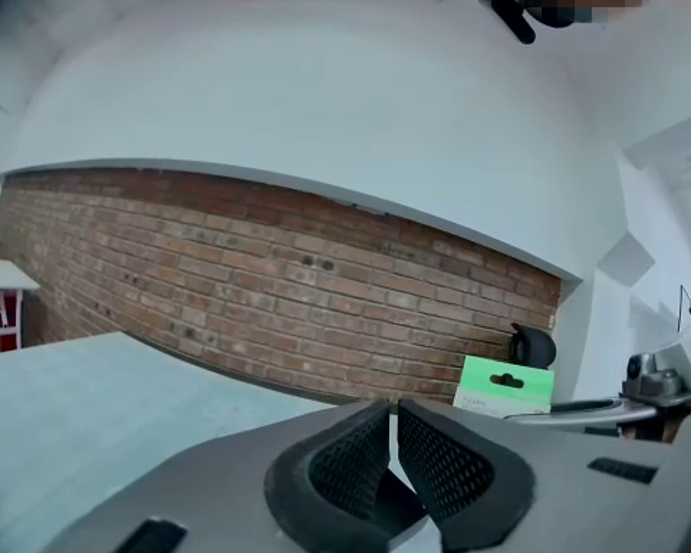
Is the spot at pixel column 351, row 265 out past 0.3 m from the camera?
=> yes
